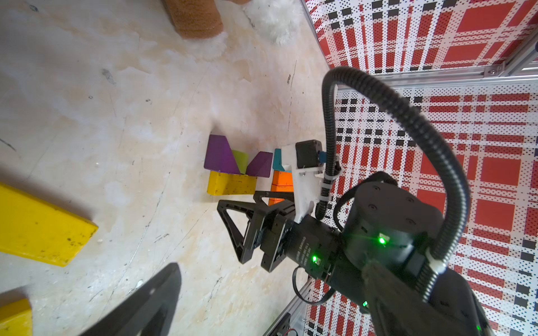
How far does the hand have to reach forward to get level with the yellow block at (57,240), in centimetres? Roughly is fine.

about 3 cm

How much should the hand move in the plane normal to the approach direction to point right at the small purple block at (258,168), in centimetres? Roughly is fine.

2 cm left and 6 cm down

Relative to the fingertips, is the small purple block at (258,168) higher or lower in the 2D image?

higher

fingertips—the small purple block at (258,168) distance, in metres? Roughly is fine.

about 0.23 m

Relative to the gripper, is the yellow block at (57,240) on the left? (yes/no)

yes

